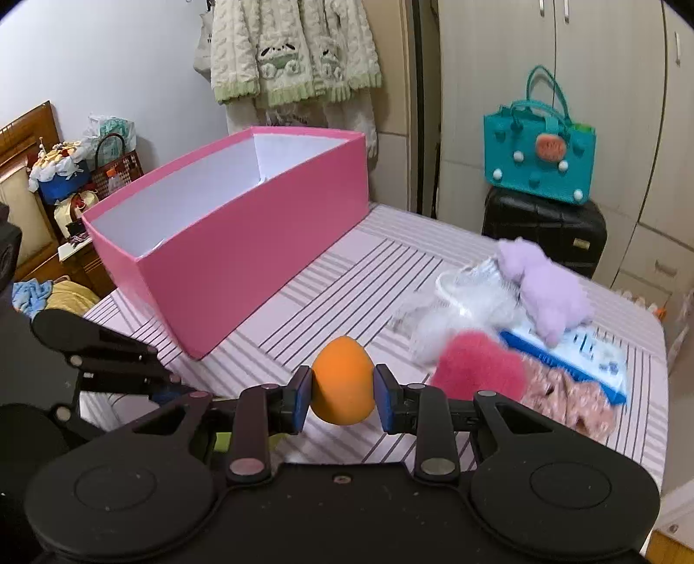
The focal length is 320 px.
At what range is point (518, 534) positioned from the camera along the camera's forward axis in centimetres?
3.4

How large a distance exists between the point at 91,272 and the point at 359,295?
101.6 centimetres

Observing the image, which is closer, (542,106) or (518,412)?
(518,412)

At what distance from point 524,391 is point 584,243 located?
0.724 metres

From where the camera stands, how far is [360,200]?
38.4 centimetres

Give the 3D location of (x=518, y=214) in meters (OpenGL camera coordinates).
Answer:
(0.451, 0.223, -0.717)

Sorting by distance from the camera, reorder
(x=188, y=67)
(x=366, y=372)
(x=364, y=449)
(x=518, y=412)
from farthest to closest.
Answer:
(x=188, y=67), (x=364, y=449), (x=366, y=372), (x=518, y=412)

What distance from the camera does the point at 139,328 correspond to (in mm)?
288

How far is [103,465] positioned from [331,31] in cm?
117.3

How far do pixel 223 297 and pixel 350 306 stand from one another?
0.367 ft

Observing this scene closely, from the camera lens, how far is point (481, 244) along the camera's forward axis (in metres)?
0.348

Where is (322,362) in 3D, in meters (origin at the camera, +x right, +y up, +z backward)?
(-0.009, -0.029, -0.153)

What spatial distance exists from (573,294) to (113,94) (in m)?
1.523

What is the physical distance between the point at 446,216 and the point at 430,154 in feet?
0.933

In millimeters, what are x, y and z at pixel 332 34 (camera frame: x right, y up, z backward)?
(-32, 870, -788)

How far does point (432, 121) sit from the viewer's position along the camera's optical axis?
40.22 inches

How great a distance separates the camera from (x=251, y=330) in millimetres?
277

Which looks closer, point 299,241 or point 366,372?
point 366,372

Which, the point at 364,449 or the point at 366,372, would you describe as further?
the point at 364,449

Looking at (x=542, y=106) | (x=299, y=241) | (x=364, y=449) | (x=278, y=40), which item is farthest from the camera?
(x=278, y=40)

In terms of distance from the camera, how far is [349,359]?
0.151 meters

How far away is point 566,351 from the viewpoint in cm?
19.1

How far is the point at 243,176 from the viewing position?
455 millimetres
